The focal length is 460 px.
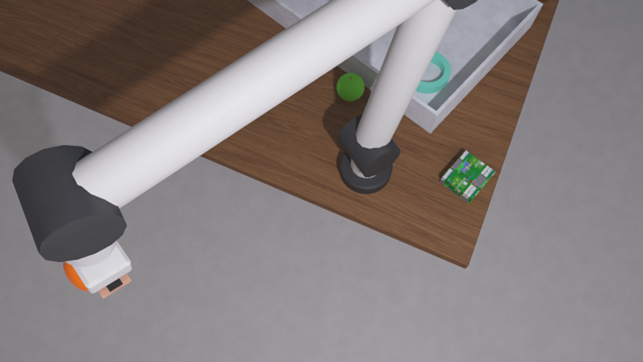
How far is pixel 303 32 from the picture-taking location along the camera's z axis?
0.488 metres

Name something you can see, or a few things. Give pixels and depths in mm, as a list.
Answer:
- box (467,177): 939 mm

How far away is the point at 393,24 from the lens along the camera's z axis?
20.44 inches

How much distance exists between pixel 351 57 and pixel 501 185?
1.218m

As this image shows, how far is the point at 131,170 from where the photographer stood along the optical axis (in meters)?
0.464

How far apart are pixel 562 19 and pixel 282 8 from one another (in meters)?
1.842

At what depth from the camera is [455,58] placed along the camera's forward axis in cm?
108.9

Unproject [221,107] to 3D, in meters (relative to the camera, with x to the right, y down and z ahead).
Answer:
(-0.104, -0.076, 0.474)

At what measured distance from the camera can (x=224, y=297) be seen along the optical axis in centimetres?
181.9

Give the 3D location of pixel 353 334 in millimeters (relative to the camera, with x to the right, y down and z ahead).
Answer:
(122, 585, 1748)

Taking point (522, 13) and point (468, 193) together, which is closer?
point (468, 193)

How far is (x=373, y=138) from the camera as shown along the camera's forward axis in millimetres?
804

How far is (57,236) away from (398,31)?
19.02 inches

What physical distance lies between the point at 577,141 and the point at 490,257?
0.693 metres

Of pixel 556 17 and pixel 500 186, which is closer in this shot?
pixel 500 186

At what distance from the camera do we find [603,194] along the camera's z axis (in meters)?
1.939

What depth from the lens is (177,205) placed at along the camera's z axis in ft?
6.508
